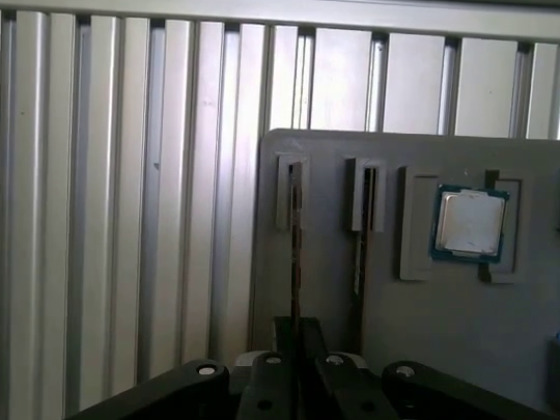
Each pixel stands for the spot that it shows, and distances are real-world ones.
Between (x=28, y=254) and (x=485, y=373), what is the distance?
25.8 cm

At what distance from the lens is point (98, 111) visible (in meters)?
0.215

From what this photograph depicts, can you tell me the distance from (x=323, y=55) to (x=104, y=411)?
0.626ft

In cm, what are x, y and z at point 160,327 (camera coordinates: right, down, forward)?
(-6.6, 6.5, 22.4)

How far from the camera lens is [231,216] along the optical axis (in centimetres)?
22.1

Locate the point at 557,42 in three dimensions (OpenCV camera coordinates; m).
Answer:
(0.149, -0.091, 0.223)

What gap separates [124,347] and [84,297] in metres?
0.036

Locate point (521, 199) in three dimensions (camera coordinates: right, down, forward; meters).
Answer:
(0.121, -0.005, 0.208)

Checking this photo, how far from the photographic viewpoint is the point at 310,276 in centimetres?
21.7

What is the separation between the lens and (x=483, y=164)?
21.7cm

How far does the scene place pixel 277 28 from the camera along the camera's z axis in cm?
21.5

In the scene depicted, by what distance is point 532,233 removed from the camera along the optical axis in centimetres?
22.0

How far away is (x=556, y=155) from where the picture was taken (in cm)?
21.8

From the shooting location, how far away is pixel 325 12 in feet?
0.707

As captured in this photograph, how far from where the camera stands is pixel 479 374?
0.225 meters

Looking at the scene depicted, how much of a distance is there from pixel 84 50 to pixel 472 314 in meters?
0.253

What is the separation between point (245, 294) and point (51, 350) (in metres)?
0.113

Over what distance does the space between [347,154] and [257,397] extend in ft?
0.476
